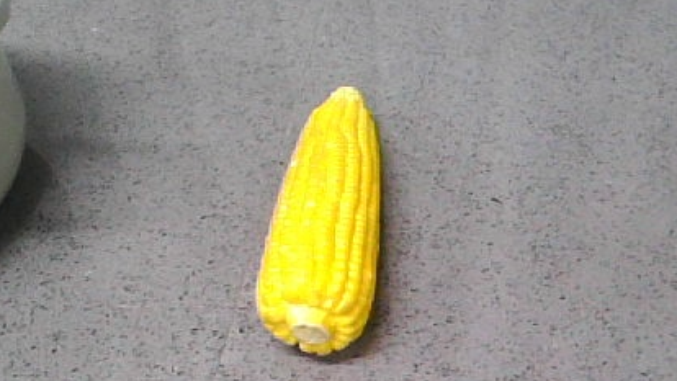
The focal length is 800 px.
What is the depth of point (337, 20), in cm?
56.5
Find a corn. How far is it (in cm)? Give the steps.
Position in the image: (324, 231)
Edge pixels: (273, 213), (382, 227)
Span in the image = √((382 - 273)² + (227 - 213)²) = 110 px
Physical span ≈ 5.2 cm
Depth = focal length × physical span / span in the image = 800 × 5.2 / 110 = 37.8 cm
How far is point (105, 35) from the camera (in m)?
0.56
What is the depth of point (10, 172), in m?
0.42
